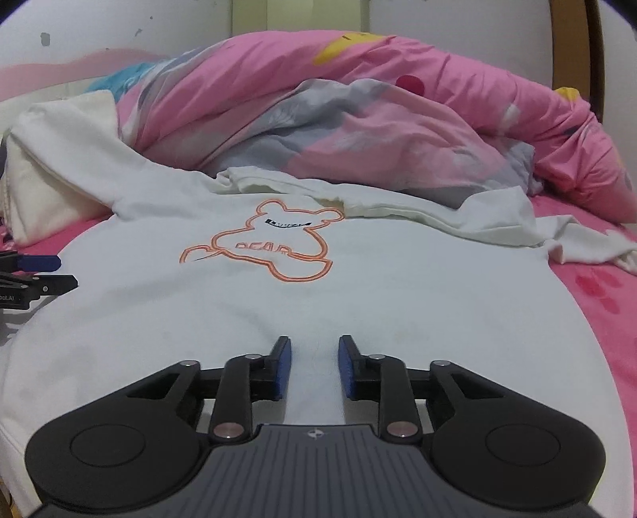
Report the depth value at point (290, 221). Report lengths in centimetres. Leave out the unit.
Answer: 31.5
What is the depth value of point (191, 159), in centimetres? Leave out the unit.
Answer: 46.7
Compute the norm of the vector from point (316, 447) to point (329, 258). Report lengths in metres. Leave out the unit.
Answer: 0.189
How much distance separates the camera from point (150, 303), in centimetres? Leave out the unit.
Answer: 18.4
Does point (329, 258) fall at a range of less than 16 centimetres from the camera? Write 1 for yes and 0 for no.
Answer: 0
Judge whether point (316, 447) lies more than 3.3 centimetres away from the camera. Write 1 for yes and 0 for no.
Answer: 1
